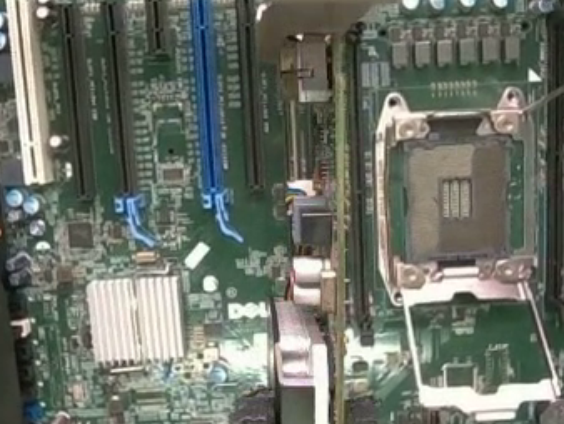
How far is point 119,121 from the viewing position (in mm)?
301

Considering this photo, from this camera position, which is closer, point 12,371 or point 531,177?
point 12,371

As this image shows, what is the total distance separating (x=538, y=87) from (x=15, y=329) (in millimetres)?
276

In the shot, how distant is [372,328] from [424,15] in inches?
5.85

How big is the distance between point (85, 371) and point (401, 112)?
20.0 cm

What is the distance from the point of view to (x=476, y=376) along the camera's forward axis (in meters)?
0.332

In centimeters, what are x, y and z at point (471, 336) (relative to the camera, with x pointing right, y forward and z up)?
(9.5, 32.9, -6.2)

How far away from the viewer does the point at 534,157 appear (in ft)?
1.039

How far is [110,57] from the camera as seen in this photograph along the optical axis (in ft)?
0.977

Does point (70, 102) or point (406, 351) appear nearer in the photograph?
point (70, 102)

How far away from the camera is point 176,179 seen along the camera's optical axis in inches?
12.33

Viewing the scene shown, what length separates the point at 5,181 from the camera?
310 mm

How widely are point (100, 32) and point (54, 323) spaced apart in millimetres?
143

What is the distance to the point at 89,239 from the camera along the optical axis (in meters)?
0.317

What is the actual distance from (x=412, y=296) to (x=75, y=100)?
7.17 inches

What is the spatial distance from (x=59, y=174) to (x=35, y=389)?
0.110 meters

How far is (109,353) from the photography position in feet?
1.039

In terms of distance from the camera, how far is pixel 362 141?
313mm

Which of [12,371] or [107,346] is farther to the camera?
[107,346]

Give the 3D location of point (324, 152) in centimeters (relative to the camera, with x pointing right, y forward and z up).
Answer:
(2.0, 31.2, 2.8)

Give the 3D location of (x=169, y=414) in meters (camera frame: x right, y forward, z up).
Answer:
(-0.057, 0.330, -0.103)
